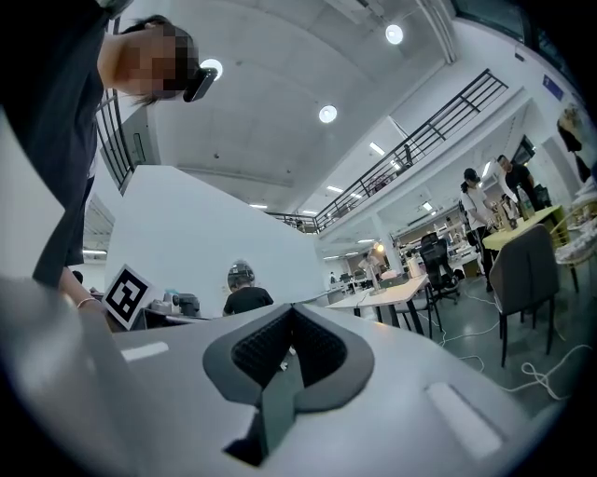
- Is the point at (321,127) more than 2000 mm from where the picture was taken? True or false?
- True.
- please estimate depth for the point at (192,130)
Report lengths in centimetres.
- ~360.3 cm.
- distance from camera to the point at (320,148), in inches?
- ~205.1 in.
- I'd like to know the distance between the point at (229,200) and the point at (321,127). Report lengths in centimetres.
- ~442.7 cm.
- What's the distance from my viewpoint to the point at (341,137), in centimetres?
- ~437.1 cm.
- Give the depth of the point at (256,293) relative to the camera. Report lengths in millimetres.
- ~1514 mm.
